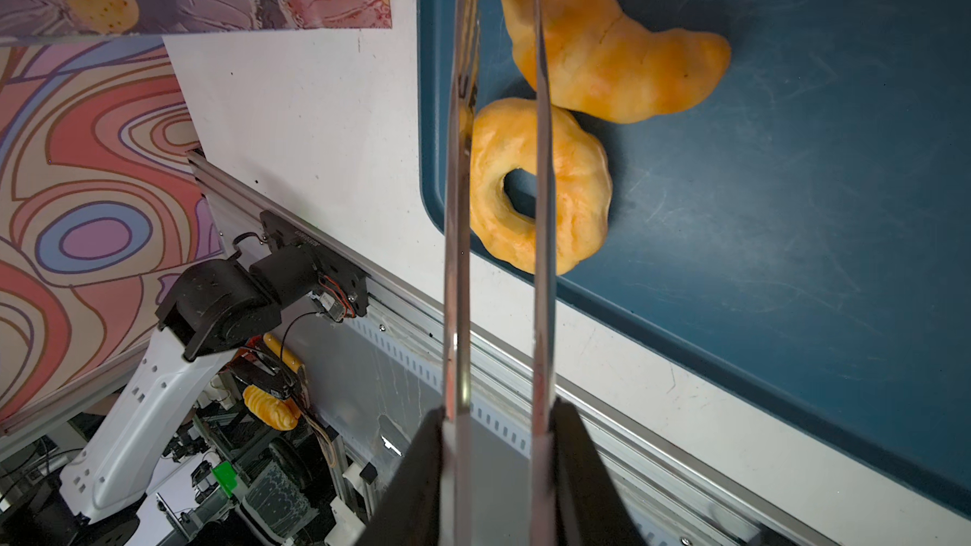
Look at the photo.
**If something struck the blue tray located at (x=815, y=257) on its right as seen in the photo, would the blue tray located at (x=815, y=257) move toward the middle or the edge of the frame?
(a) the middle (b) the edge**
a

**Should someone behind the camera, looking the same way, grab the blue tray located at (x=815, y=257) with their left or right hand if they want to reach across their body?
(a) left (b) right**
a

